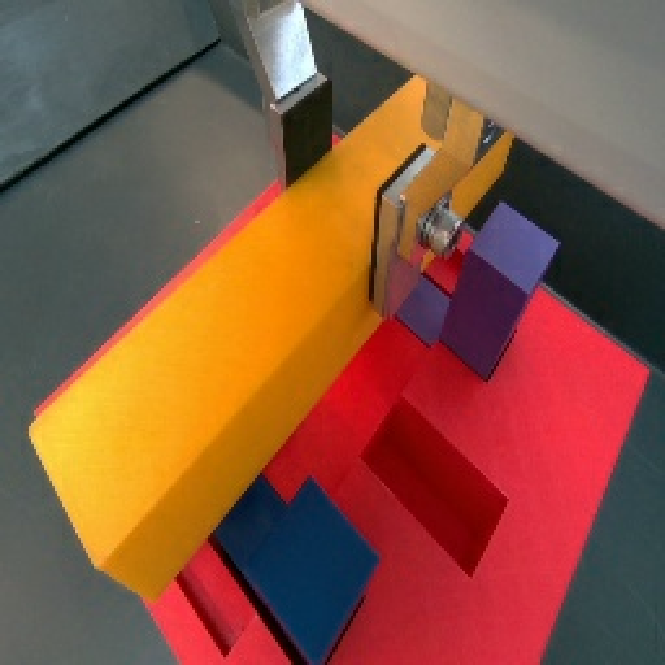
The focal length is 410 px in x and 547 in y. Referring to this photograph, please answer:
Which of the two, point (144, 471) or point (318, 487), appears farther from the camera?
point (318, 487)

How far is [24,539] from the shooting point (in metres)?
0.23

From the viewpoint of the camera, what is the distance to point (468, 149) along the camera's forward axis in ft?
0.32

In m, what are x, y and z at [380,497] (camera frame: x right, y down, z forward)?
(0.025, 0.056, 0.184)

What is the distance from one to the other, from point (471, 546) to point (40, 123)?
42.8cm

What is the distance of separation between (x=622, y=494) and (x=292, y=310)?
0.24m

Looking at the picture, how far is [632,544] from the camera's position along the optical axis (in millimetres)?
230

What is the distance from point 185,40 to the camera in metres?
0.42

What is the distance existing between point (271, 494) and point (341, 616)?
8.1cm

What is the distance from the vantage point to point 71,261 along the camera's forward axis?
31.6 cm

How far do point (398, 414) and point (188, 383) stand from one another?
0.14 meters

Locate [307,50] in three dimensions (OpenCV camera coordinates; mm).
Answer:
(-5, -67, 128)

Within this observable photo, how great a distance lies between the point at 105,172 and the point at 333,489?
0.30 metres

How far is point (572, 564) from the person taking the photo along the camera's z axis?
0.567ft

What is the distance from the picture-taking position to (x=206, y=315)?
0.11m

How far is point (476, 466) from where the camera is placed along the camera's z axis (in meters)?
0.19

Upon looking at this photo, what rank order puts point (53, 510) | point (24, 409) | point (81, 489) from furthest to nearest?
point (24, 409)
point (53, 510)
point (81, 489)

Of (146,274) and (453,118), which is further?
(146,274)

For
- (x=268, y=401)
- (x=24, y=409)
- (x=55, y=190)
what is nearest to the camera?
(x=268, y=401)

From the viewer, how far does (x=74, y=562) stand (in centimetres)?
22.3

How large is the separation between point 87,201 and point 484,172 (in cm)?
32.3

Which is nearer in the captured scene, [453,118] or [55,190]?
[453,118]

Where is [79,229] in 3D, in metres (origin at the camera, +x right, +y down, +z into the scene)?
(-0.202, -0.063, 0.330)
